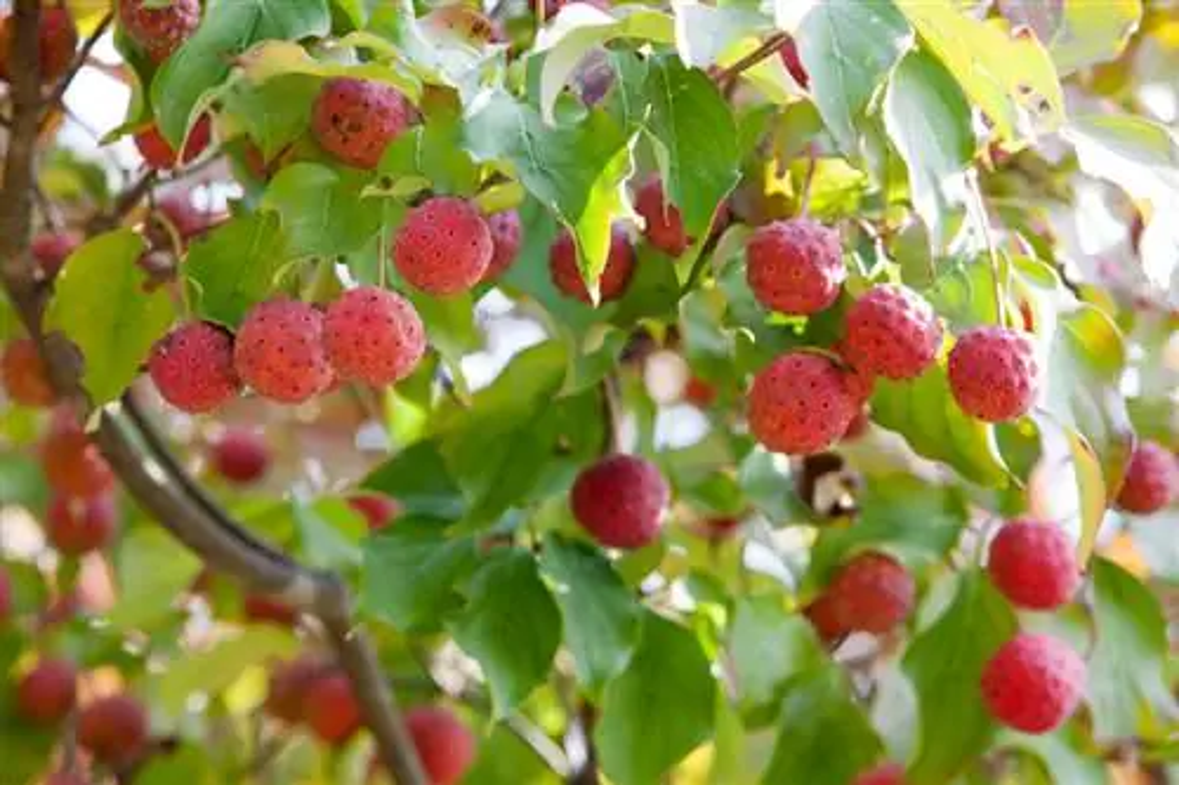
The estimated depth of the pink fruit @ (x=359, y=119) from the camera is sixty-nine centimetres.
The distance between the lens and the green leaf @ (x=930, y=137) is sixty-seven centimetres.
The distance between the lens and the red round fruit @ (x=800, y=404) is seventy-one centimetres.
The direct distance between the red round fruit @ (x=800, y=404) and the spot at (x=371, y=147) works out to eleven centimetres.
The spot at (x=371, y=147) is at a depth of sixty-nine centimetres.
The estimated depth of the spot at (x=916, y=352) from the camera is seventy centimetres.
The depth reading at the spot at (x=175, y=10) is seventy centimetres.
